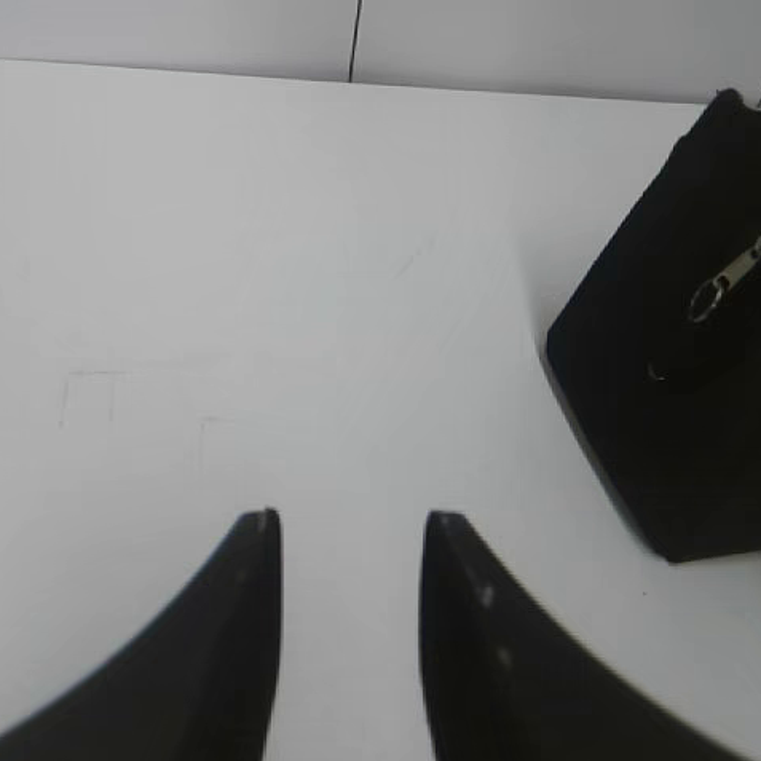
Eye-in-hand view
fingertips to the silver zipper at (729, 278) under 10 cm? Reply YES or NO.

NO.

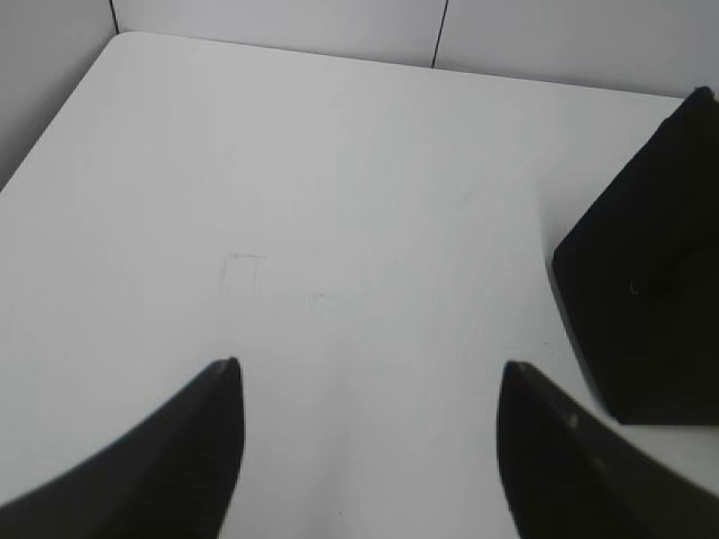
fingertips to the bag at (646, 304) under 12 cm? Reply YES or NO.

NO.

